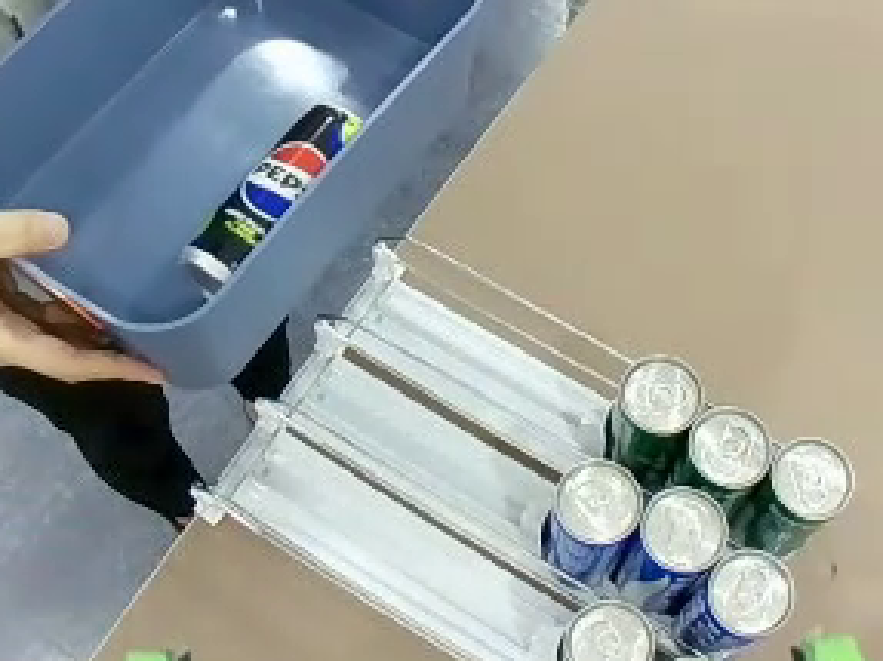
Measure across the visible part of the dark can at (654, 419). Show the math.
True size ≈ 4.6 cm
Opposite edges: (617, 403), (687, 434)
Size in the image = √((687 − 617)² + (434 − 403)²) = 77 px
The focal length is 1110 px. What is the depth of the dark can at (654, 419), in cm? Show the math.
Depth = focal length × true size ÷ size in the image = 1110 × 4.6 ÷ 77 = 66.3 cm
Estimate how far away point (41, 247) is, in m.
0.490
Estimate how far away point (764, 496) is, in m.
0.656
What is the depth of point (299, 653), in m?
0.731
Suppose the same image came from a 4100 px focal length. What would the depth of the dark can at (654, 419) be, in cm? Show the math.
Depth = focal length × true size ÷ size in the image = 4100 × 4.6 ÷ 77 = 244.9 cm
